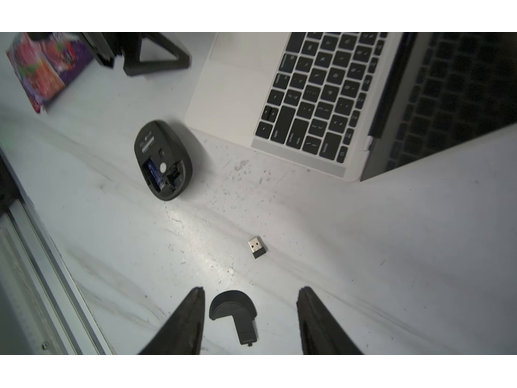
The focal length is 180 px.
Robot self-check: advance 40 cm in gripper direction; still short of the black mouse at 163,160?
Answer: no
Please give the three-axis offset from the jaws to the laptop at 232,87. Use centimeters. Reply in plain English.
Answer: Estimate: 2.8 cm to the left, 9.8 cm up and 20.7 cm forward.
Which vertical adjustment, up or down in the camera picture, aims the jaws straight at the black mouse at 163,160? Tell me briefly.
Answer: In the picture, up.
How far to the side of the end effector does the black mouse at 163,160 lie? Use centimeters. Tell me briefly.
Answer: Probably 10.6 cm to the left.
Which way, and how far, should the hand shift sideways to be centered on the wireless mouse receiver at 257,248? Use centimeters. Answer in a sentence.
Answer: It comes to 0.5 cm to the right.
